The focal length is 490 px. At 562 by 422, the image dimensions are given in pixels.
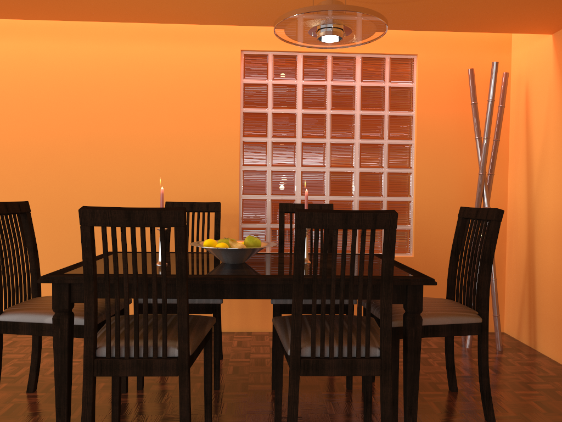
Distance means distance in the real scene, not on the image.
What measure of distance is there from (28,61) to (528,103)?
2.94m

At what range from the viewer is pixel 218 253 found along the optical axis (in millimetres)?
1808

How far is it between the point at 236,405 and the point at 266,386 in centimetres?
23

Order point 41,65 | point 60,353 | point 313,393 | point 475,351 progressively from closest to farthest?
point 60,353 < point 313,393 < point 475,351 < point 41,65

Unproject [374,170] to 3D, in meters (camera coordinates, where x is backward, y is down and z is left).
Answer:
(-3.02, -0.25, -0.58)

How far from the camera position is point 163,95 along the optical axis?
2930 millimetres

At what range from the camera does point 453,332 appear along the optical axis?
1798 mm

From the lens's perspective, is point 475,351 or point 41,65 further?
point 41,65

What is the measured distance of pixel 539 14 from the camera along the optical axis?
2.31m

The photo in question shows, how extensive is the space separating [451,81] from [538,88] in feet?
1.61

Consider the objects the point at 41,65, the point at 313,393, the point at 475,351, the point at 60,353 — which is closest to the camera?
the point at 60,353

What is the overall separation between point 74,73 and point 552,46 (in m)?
2.70

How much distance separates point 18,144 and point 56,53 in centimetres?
59

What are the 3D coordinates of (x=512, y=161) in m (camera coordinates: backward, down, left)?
(-2.98, -0.30, -1.42)

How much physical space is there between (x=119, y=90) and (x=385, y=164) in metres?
1.68

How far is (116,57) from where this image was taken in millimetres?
2911

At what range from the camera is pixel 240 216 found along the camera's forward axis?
2.98m

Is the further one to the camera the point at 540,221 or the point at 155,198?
the point at 155,198

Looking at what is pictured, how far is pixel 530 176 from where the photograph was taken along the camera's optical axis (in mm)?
2784

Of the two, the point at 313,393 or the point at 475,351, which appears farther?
the point at 475,351

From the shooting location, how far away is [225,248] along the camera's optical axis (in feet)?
5.67

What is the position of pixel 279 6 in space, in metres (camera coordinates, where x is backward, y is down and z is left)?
(-2.26, -0.95, 0.01)

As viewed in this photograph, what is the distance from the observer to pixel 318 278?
1552 mm
